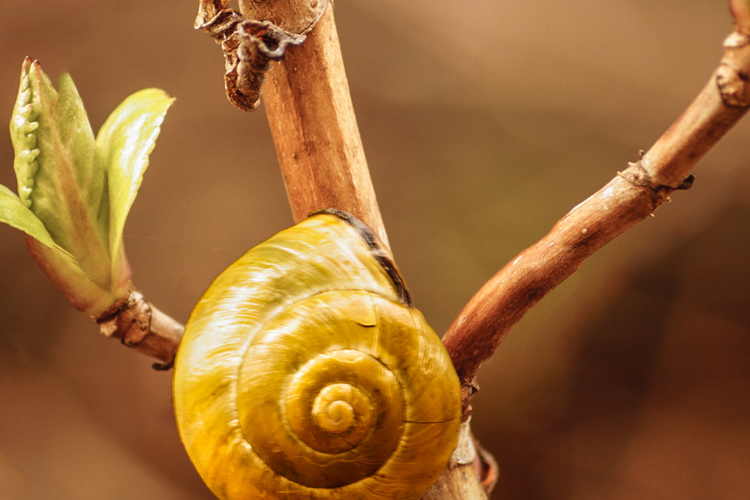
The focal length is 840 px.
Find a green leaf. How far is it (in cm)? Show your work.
Pixel: (66, 175)
Endpoints: (38, 65), (98, 282)
Size in the image = √((98 − 38)² + (282 − 65)²) = 225 px
Actual size ≈ 1.7 cm
Distance = focal length × actual size / size in the image = 840 × 1.7 / 225 = 6.3 cm
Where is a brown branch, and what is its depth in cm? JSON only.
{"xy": [616, 200], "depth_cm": 5.6}
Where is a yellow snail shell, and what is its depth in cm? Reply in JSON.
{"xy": [315, 385], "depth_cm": 5.2}
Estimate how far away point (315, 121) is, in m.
0.064
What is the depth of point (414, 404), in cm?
5.3
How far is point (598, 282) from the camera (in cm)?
8.9
